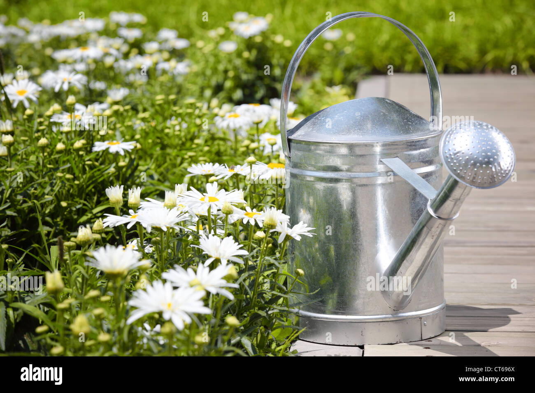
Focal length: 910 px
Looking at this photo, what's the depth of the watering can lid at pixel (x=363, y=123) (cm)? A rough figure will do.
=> The watering can lid at pixel (x=363, y=123) lies at roughly 114 centimetres from the camera.
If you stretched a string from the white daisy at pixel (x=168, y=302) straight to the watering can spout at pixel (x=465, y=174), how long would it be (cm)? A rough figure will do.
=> Going straight from the white daisy at pixel (x=168, y=302) to the watering can spout at pixel (x=465, y=174) covers 35 centimetres.
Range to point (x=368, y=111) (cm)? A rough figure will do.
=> Point (x=368, y=111) has a depth from the camera of 116 centimetres.
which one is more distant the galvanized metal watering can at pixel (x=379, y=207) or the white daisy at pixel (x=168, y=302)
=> Between the galvanized metal watering can at pixel (x=379, y=207) and the white daisy at pixel (x=168, y=302), the more distant from the lens is the galvanized metal watering can.
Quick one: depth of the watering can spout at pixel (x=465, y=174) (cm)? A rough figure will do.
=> Along the camera's viewing axis, the watering can spout at pixel (x=465, y=174) is 99 centimetres out.
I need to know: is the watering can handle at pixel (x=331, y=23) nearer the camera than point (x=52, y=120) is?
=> Yes.
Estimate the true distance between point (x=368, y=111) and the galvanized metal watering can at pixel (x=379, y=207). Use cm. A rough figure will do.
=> Point (x=368, y=111) and the galvanized metal watering can at pixel (x=379, y=207) sit about 13 centimetres from each other.
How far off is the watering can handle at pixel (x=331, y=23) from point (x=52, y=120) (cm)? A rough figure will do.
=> The actual distance between point (x=52, y=120) and the watering can handle at pixel (x=331, y=23) is close to 61 centimetres.
